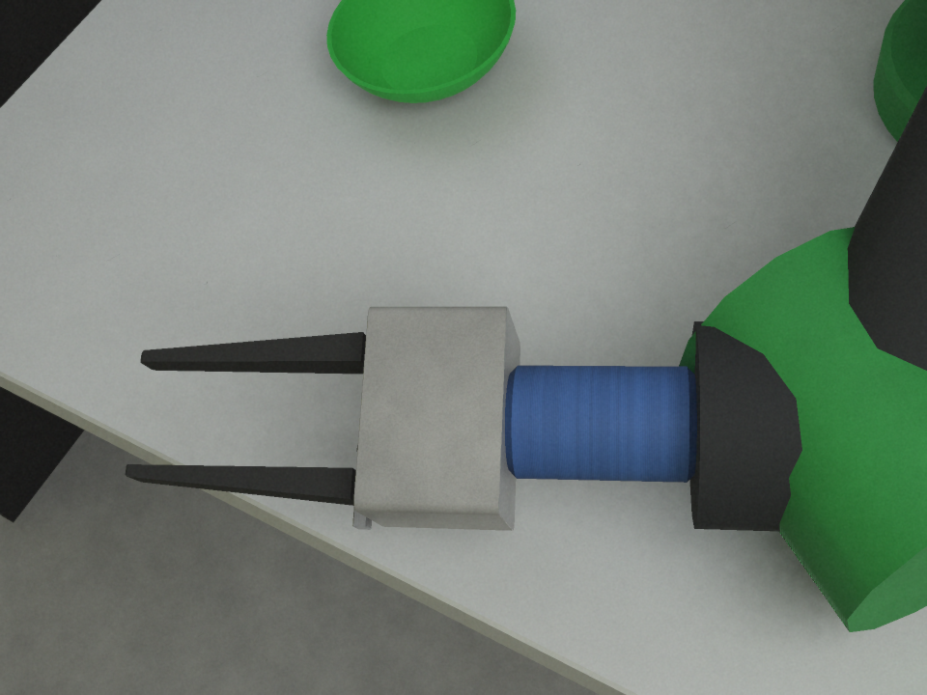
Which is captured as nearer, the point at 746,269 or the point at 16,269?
the point at 746,269

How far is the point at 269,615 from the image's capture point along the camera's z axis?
1.25 meters

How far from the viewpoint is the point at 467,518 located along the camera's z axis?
0.43 metres

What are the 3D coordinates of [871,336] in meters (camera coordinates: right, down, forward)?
(0.147, -0.004, 0.394)

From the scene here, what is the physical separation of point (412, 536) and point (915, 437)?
240mm

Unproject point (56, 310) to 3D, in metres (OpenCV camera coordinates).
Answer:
(-0.234, -0.021, 0.626)

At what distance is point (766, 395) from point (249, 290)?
31.8cm

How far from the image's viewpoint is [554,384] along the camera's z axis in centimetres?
43.6

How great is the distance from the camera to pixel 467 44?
26.88 inches

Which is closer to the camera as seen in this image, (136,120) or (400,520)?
(400,520)

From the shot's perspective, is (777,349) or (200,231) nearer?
(777,349)

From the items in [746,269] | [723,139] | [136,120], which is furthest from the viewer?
[136,120]

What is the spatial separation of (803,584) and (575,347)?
161mm

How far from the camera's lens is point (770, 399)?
40.0 centimetres

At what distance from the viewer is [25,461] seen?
1.34 meters

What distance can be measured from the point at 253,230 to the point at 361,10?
0.535ft

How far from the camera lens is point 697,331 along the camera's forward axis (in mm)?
426

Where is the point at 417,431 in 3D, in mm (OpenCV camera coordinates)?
(-18, 33, 430)

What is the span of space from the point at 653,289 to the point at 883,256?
0.19 m

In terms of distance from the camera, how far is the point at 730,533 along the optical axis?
498mm

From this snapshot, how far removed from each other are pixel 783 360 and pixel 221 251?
34.9 centimetres

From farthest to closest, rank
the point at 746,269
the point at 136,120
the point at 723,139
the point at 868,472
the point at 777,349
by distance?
the point at 136,120 → the point at 723,139 → the point at 746,269 → the point at 777,349 → the point at 868,472

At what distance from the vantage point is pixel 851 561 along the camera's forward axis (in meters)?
0.38
